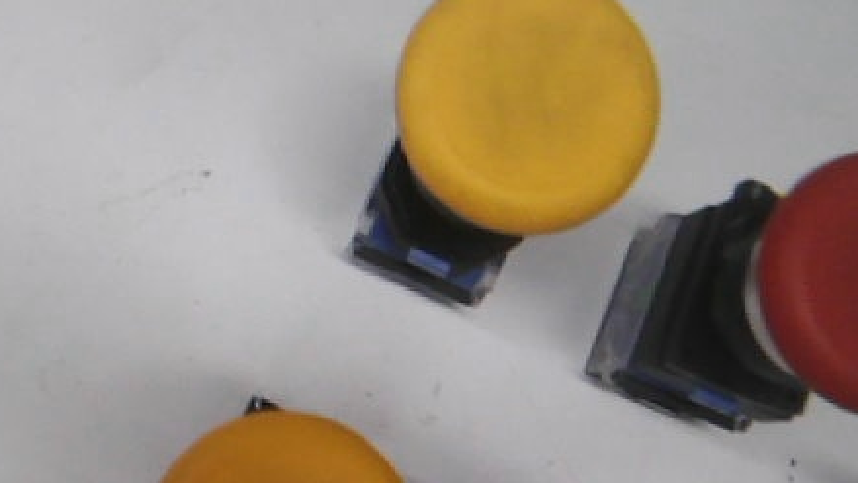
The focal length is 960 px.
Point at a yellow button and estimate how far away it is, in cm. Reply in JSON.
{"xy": [526, 88], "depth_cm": 13.6}
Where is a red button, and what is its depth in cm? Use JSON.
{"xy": [853, 237], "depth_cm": 13.8}
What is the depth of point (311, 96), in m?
0.210
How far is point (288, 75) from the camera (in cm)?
21.0
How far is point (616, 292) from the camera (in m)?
0.210
